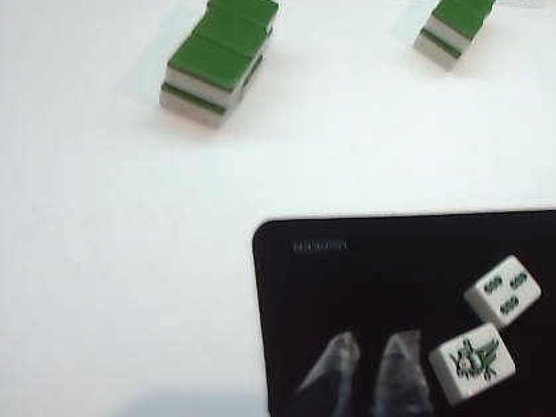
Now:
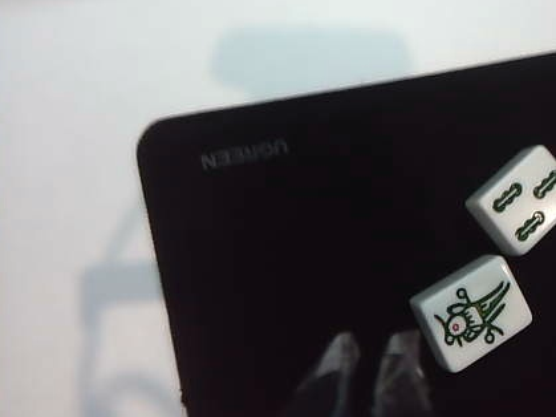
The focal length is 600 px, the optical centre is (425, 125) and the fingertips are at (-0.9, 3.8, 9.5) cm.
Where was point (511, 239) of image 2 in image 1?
[497, 313]
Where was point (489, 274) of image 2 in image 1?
[485, 334]
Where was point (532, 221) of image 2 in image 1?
[510, 302]
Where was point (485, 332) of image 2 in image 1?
[483, 372]
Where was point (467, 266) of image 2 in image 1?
[471, 329]
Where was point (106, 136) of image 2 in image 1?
[235, 228]
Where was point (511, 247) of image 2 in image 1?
[498, 319]
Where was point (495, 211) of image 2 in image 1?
[486, 293]
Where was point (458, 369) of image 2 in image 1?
[466, 397]
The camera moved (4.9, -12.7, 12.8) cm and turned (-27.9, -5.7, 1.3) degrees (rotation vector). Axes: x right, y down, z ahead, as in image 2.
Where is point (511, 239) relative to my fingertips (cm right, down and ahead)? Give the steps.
In image 1: (497, 313)
Lens distortion: small
Corrected for the turn = (497, 313) rotated by (27.9, 5.7, -1.3) degrees = (557, 12)
Disparity in y = 12 − 239 = -227 px
Pixels from centre = 12 − 125 = -113 px
Depth = (focal length × move down − pixels from centre × move ahead) ÷ disparity = (600 × (-12.7) − (-113) × 12.8) ÷ (-227) = (-7620 − (-1446.4)) ÷ (-227) = -6173.6 ÷ (-227) = 27.2 cm
Right of the camera = (x − centre x) × depth ÷ focal length = (511 − 425) × 27.2 ÷ 600 = 3.9 cm
Down from the camera = (y − centre y) × depth ÷ focal length = (239 − 125) × 27.2 ÷ 600 = 5.2 cm
From the fingertips = (right, down, depth) − fingertips = (3.9, 5.2, 27.2) − (-0.9, 3.8, 9.5) = (4.8, 1.4, 17.7) cm
If I closed now, would that point be between the fingertips? no
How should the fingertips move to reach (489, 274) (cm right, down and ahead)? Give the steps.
In image 1: (485, 334)
Lens distortion: small
Corrected for the turn = (485, 334) rotated by (27.9, 5.7, -1.3) degrees = (544, 32)
Disparity in y = 32 − 274 = -242 px
Pixels from centre = 32 − 125 = -93 px
Depth = (focal length × move down − pixels from centre × move ahead) ÷ disparity = (600 × (-12.7) − (-93) × 12.8) ÷ (-242) = (-7620 − (-1190.4)) ÷ (-242) = -6429.6 ÷ (-242) = 26.6 cm
Right of the camera = (x − centre x) × depth ÷ focal length = (489 − 425) × 26.6 ÷ 600 = 2.8 cm
Down from the camera = (y − centre y) × depth ÷ focal length = (274 − 125) × 26.6 ÷ 600 = 6.6 cm
From the fingertips = (right, down, depth) − fingertips = (2.8, 6.6, 26.6) − (-0.9, 3.8, 9.5) = (3.7, 2.8, 17.1) cm
If I closed now, would that point be between the fingertips? no
